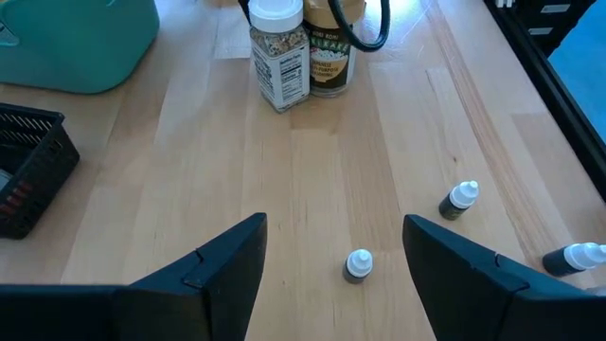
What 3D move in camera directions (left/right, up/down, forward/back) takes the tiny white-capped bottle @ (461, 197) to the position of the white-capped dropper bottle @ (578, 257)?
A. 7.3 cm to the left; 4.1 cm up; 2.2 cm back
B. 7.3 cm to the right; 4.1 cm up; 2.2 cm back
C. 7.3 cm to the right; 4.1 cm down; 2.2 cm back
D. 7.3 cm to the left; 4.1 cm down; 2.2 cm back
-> C
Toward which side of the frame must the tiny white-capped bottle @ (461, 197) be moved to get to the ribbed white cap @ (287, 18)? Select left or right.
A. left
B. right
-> A
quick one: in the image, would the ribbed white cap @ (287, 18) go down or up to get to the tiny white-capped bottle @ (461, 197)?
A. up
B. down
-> B
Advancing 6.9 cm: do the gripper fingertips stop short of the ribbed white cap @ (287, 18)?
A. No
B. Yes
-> B
